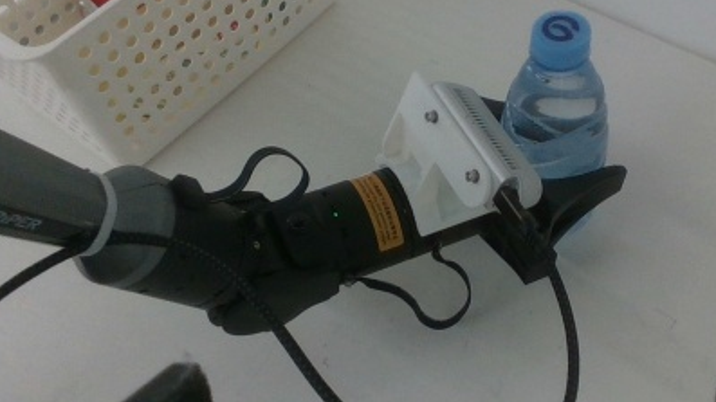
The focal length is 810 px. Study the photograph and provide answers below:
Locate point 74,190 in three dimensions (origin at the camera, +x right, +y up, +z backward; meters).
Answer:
(-0.114, 0.004, -0.340)

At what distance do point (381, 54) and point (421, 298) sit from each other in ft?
0.730

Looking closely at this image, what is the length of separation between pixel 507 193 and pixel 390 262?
0.251 feet

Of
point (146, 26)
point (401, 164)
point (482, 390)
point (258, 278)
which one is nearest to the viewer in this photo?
point (258, 278)

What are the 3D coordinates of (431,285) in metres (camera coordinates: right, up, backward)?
(0.049, -0.057, -0.541)

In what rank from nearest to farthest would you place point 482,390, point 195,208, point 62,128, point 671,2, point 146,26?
point 195,208 → point 482,390 → point 146,26 → point 671,2 → point 62,128

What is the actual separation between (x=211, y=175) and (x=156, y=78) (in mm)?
82

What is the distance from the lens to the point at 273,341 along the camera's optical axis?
1.764 feet

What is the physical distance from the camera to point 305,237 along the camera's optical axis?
1.395 ft

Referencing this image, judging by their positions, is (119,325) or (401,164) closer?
(401,164)

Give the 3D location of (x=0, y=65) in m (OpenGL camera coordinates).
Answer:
(-0.249, 0.095, -0.595)

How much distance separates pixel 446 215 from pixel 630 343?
0.158 metres

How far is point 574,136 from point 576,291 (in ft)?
0.374

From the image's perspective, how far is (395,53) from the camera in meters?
0.661

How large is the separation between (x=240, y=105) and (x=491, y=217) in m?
0.275

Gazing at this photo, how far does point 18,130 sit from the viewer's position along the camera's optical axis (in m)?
0.670

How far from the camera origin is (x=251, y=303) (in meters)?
0.415

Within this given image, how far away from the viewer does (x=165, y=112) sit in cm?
61.5

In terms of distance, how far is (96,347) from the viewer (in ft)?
1.826

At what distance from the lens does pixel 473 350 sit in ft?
1.680

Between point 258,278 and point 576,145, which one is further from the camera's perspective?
point 576,145

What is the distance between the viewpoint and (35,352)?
1.841 feet

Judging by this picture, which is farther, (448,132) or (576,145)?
(576,145)
